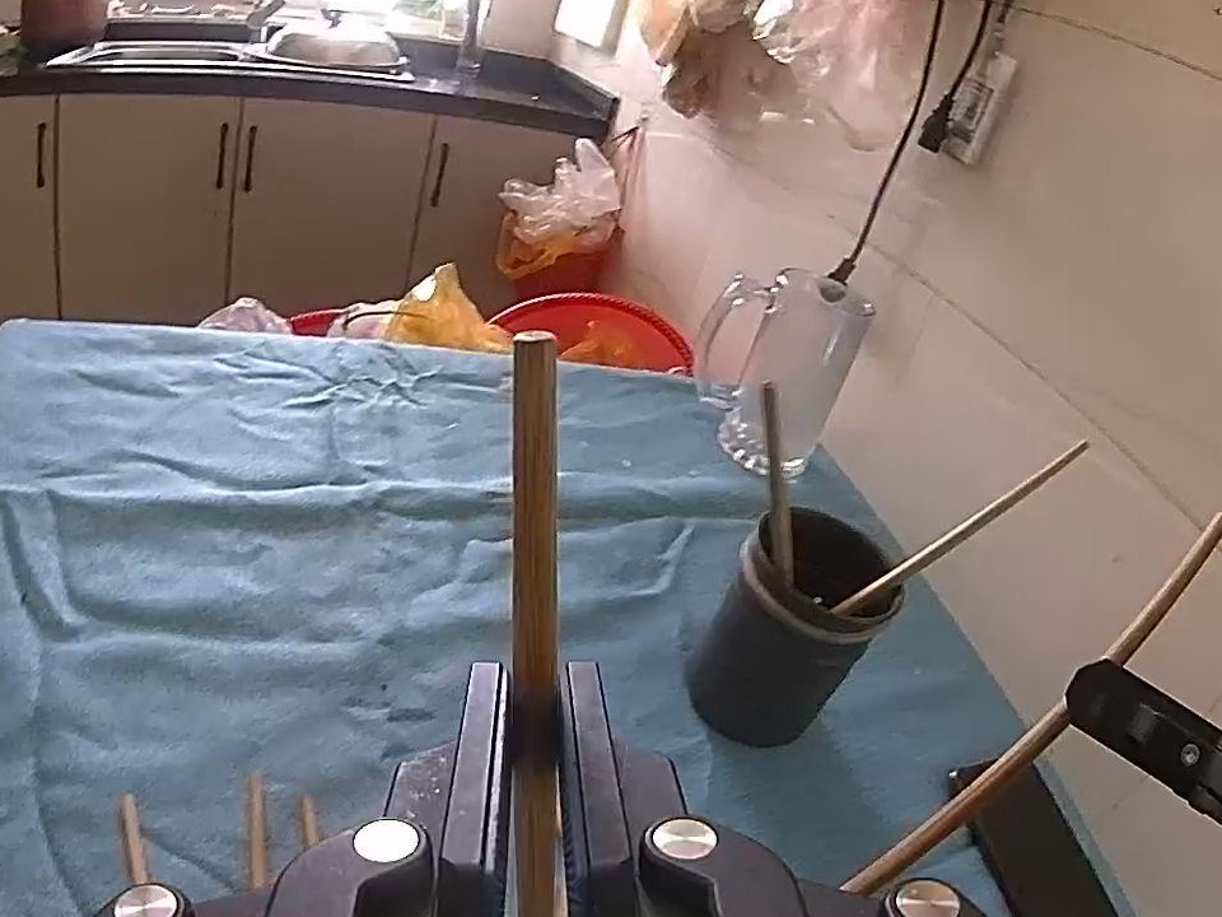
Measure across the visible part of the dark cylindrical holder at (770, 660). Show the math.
Actual span ≈ 12.5 cm
Edge pixels: (707, 722), (857, 529)
Span in pixels = sqrt((857 - 707)^2 + (722 - 529)^2) = 244 px
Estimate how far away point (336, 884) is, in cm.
7.1
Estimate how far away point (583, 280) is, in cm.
140.3
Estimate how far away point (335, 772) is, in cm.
31.2
